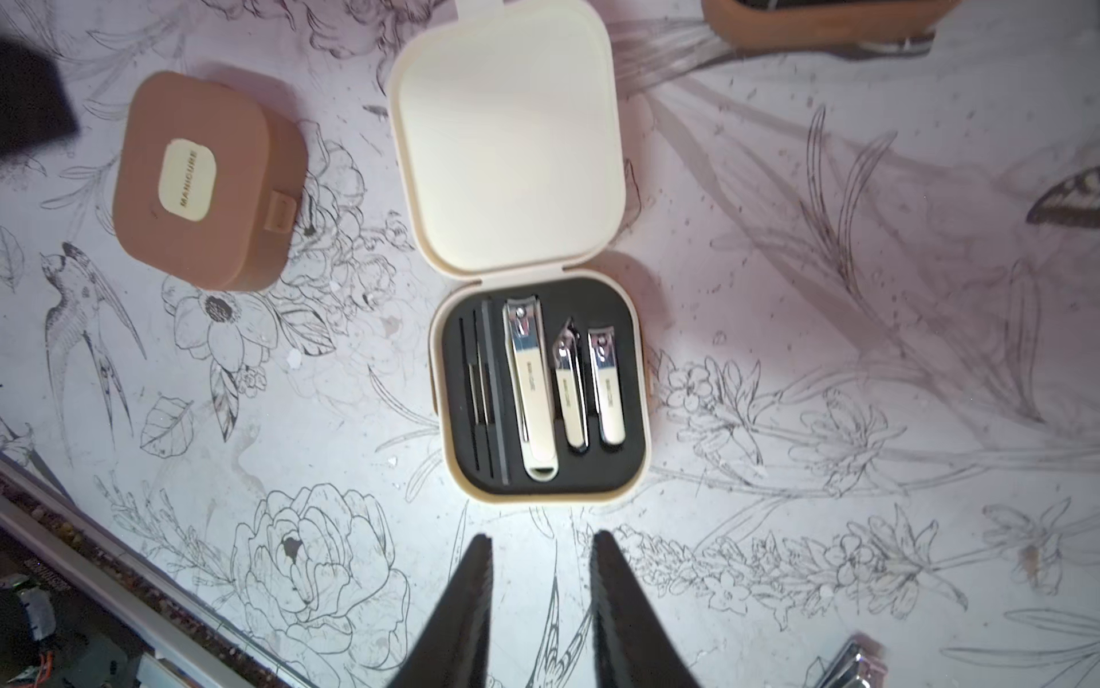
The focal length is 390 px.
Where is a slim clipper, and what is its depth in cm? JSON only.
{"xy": [601, 337], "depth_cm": 18.5}
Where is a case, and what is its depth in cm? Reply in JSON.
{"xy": [502, 82], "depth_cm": 18.7}
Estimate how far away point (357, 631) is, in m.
0.24
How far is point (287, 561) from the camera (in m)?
0.25
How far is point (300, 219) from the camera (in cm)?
24.0
